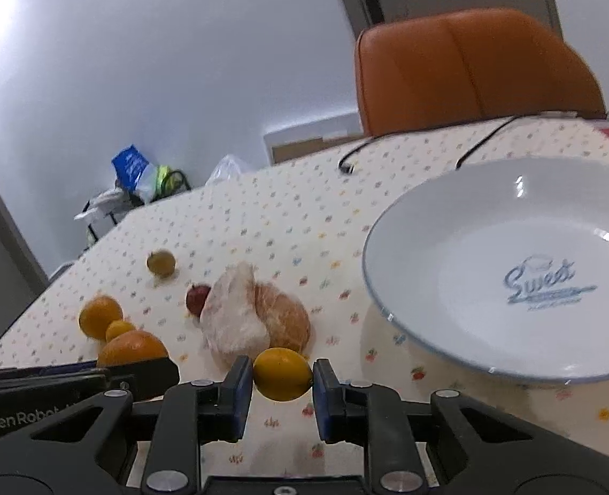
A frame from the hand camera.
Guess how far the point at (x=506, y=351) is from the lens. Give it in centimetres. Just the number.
17.3
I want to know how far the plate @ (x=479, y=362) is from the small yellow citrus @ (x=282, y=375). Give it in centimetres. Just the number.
7.6
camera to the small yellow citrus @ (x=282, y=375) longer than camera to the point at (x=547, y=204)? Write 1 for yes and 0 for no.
0
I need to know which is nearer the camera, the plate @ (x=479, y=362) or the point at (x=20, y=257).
plate @ (x=479, y=362)
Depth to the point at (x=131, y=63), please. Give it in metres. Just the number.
1.711
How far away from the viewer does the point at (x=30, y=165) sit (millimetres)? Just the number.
2165
